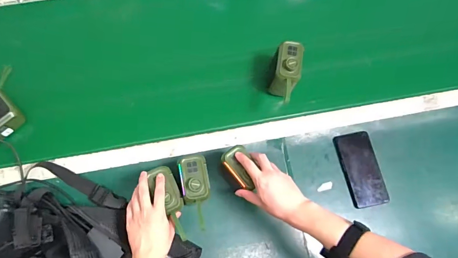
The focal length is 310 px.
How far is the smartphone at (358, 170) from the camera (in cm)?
66.9
